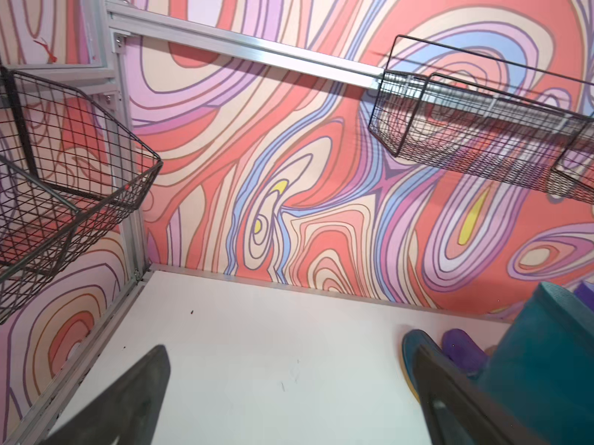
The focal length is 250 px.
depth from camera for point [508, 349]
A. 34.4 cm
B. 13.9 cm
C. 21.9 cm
A
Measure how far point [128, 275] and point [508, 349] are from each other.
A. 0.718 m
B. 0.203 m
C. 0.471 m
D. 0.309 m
A
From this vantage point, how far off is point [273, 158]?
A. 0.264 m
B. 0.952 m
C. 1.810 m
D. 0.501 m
D
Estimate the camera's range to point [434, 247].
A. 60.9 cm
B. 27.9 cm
A
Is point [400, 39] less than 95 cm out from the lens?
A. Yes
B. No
A
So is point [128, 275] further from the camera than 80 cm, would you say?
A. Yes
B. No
B
